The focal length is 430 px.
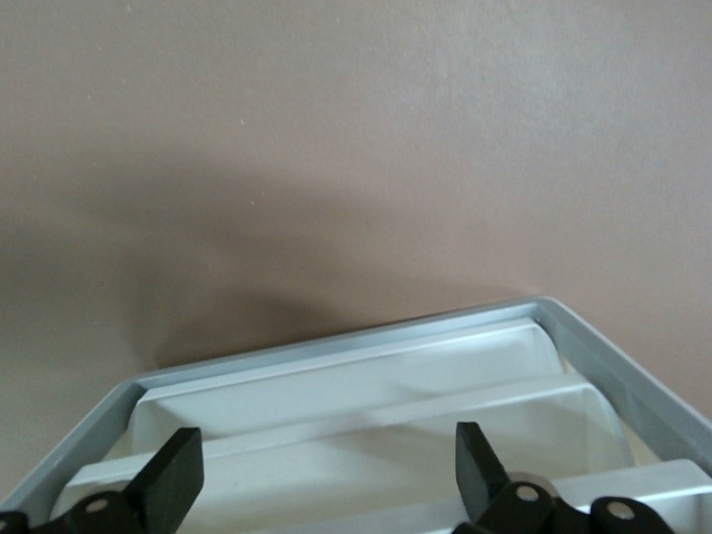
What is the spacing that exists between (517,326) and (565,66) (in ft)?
0.455

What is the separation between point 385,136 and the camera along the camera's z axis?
0.766 feet

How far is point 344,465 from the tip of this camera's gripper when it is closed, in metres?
0.028

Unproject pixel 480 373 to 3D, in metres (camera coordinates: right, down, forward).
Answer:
(0.066, 0.056, 0.236)

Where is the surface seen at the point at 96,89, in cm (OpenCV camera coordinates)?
(-14.1, -9.8, 22.9)

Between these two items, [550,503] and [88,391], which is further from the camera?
[88,391]

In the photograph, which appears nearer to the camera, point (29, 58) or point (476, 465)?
point (476, 465)

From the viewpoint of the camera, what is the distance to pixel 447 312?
0.264 meters

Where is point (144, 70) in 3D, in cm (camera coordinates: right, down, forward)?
(-11.4, -10.6, 22.5)

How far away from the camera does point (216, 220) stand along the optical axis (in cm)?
24.9

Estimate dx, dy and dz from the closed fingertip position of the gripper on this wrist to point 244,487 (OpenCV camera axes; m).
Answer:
(-0.040, 0.032, 0.022)

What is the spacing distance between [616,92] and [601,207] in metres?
0.060

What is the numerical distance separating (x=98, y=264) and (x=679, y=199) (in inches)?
13.38

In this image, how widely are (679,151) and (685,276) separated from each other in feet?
0.242

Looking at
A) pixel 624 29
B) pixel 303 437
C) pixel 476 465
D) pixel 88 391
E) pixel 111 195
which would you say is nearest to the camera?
pixel 476 465

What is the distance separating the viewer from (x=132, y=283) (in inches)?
10.33

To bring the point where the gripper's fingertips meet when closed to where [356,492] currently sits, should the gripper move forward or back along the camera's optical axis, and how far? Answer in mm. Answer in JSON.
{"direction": "forward", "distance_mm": 20}

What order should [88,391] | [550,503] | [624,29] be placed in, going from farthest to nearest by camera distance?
[88,391] → [624,29] → [550,503]

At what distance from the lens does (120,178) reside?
0.243 meters

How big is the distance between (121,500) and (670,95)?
292 mm

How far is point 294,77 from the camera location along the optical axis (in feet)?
0.738

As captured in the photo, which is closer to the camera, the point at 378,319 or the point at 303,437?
the point at 303,437

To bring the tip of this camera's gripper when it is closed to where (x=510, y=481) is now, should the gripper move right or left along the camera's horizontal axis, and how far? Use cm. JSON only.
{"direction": "right", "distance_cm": 5.0}

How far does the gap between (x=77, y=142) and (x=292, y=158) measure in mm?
120

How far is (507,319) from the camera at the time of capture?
0.808 feet

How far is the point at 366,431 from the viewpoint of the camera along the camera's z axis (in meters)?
0.182

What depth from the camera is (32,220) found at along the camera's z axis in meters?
0.252
